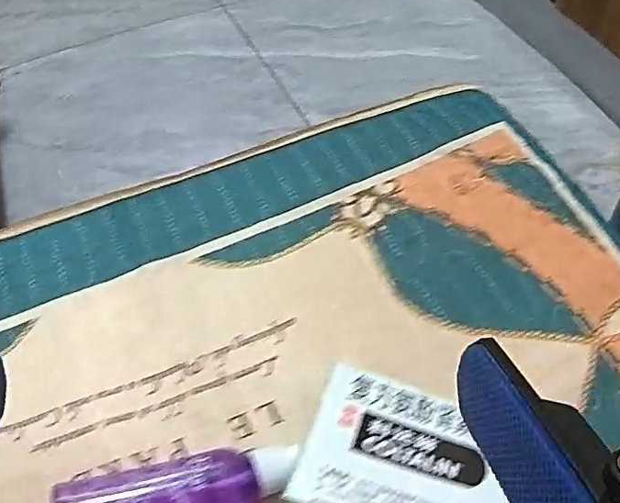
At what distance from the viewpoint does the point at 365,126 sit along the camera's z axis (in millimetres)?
391

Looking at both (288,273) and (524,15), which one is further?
(524,15)

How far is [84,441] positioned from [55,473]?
2.2 cm

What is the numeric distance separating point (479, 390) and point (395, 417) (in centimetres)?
14.3

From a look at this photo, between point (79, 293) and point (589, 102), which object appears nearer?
point (79, 293)

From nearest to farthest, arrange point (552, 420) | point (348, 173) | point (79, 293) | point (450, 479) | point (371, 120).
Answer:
point (552, 420) < point (450, 479) < point (79, 293) < point (348, 173) < point (371, 120)

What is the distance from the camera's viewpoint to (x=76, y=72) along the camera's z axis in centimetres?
79.9

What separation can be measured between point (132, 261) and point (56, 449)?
120 mm

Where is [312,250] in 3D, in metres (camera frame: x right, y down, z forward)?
(0.002, -0.001, 0.334)

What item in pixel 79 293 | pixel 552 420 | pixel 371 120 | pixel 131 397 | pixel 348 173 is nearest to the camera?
pixel 552 420

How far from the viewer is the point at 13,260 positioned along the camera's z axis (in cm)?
31.1

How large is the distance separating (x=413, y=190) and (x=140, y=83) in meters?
0.566

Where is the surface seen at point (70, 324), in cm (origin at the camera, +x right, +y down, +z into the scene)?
(-13.3, 4.3, 29.6)

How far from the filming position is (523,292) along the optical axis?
1.045ft

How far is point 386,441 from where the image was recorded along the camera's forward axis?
23.6cm

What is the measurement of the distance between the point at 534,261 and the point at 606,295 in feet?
0.173

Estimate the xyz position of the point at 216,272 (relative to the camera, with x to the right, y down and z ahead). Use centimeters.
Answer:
(-5.4, 1.2, 32.2)

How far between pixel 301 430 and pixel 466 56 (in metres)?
0.740

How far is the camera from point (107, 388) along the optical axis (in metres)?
0.277

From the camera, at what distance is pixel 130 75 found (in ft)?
2.592

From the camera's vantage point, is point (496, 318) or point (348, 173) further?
point (348, 173)

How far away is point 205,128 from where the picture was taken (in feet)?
2.378

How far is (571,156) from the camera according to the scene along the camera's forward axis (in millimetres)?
720
